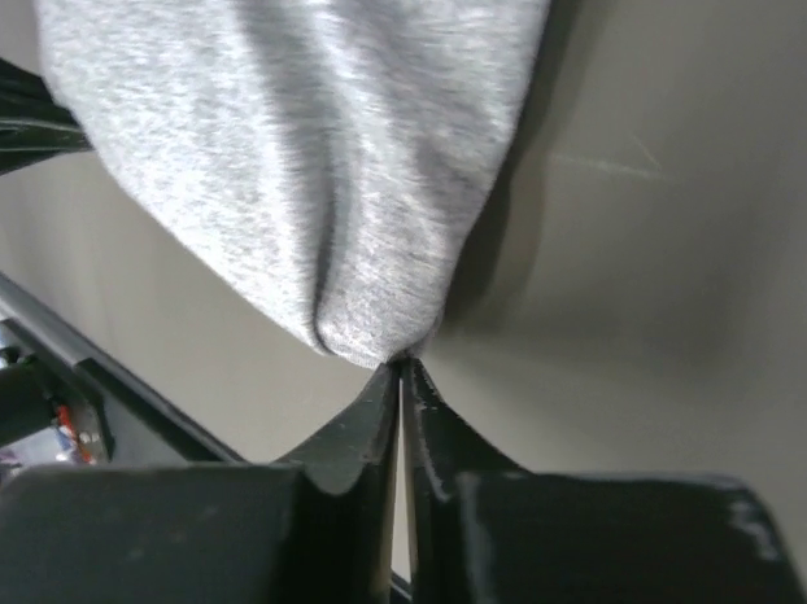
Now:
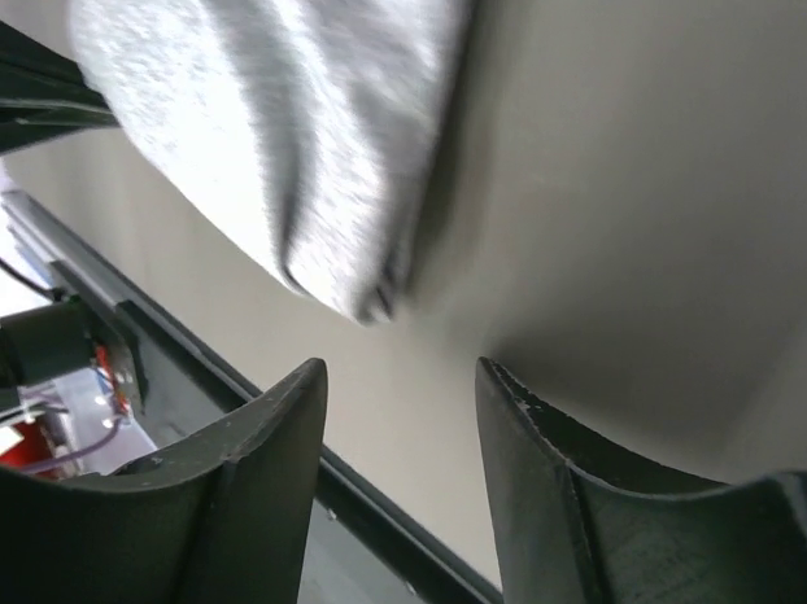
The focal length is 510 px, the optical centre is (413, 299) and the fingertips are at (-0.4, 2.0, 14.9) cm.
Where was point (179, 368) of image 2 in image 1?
[147, 426]
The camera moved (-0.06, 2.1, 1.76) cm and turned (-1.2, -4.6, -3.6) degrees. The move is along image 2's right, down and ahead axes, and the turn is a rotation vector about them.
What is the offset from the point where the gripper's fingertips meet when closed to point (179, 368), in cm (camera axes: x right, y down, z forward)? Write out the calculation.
Match in image 1: (147, 426)
Lens distortion: small
Corrected for the turn = (147, 426) rotated by (1.2, 4.6, 3.6) degrees = (191, 395)
Disparity in y = 395 − 368 = 27 px
Pixels from centre = 395 − 299 = 96 px
Depth = (focal length × move down − pixels from centre × move ahead) / disparity = (510 × 2.1 − 96 × 1.76) / 27 = (1071 − 168.96) / 27 = 902.04 / 27 = 33.4 cm
Right of the camera ≈ -15.5 cm
Down from the camera ≈ 4.6 cm
Offset = (right, down, depth) − fingertips = (-15.5, 4.6, 33.4) − (-0.4, 2.0, 14.9) = (-15.1, 2.6, 18.5) cm
If I closed now, would that point be between the fingertips? no
